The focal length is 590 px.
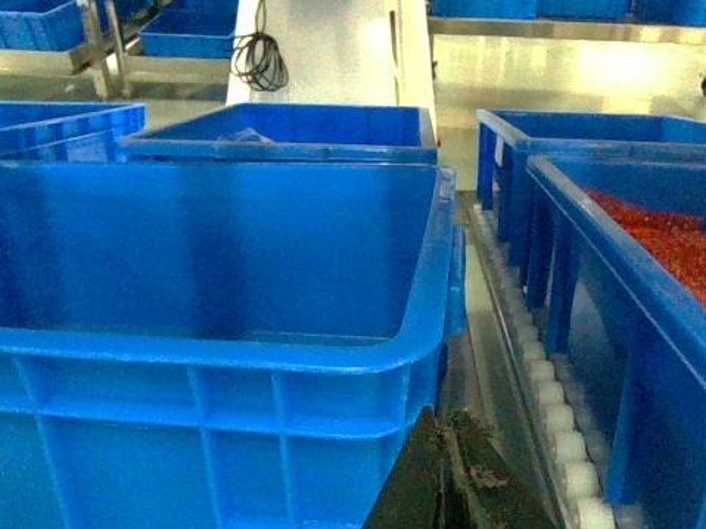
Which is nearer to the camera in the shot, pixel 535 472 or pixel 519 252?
pixel 535 472

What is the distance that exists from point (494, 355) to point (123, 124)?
0.764 m

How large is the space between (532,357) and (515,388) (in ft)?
0.110

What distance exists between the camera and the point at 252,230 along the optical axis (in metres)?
0.527

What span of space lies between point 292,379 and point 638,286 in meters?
0.184

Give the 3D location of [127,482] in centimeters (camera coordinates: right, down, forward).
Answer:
(-8.3, 8.1, 22.0)

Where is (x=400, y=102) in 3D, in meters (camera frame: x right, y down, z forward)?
(0.110, -0.378, 1.386)

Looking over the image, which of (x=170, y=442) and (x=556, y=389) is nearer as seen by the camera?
(x=170, y=442)

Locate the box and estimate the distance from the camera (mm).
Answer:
[170,478], 215 mm

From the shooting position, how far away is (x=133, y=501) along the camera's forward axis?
0.732ft

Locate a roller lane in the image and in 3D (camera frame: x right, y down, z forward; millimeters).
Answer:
[569, 463], at (151, 140, 402)

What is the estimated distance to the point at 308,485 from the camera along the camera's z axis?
207 mm

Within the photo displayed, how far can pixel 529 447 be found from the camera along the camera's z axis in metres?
0.466

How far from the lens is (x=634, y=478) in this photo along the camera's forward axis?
326 millimetres

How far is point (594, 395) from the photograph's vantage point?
413 millimetres

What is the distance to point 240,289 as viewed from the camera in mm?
548

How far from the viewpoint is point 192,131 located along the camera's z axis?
830mm

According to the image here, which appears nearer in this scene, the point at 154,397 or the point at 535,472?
the point at 154,397

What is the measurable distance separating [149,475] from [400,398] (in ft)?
0.321
